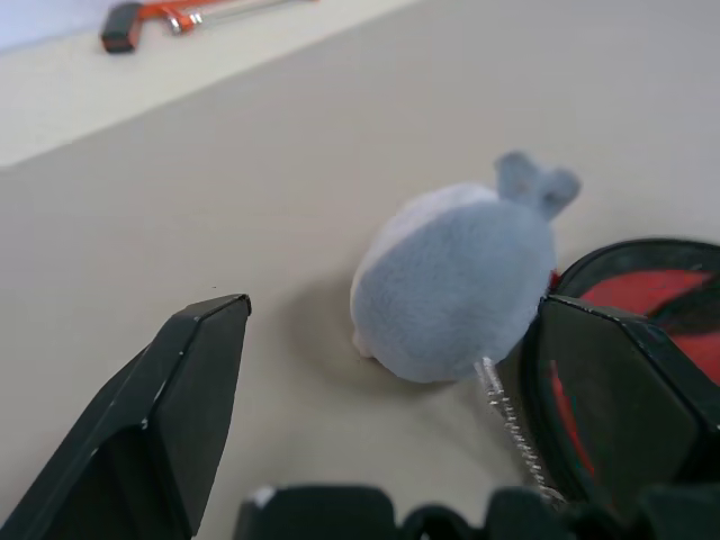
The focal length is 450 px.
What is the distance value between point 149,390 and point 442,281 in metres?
0.096

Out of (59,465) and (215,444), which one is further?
(215,444)

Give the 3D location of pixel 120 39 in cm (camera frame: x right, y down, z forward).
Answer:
(-23.8, -23.2, 43.7)

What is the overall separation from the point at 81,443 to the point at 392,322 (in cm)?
10.2

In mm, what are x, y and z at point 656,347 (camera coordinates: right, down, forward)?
(48, 12, 71)

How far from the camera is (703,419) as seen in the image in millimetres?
59

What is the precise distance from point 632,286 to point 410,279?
126 millimetres

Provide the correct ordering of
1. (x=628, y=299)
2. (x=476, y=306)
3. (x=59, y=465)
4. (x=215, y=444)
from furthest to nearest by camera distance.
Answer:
(x=628, y=299)
(x=476, y=306)
(x=215, y=444)
(x=59, y=465)

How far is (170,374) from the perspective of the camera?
0.210ft

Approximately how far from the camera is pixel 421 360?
0.153m

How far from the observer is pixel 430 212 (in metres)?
0.145

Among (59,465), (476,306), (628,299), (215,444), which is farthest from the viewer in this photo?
(628,299)

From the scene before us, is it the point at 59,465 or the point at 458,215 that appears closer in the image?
the point at 59,465

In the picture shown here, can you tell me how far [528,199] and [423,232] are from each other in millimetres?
37

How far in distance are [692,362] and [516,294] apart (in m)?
0.074

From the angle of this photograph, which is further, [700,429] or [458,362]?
[458,362]

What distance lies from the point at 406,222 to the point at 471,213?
0.070ft

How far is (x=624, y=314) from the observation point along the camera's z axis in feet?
0.264

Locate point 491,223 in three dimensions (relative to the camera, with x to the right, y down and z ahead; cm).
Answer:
(4.1, -1.5, 13.9)

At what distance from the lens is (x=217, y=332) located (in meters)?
0.081

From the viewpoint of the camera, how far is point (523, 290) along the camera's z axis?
142mm

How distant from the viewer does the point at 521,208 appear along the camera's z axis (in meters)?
0.142

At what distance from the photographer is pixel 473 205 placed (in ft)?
0.464
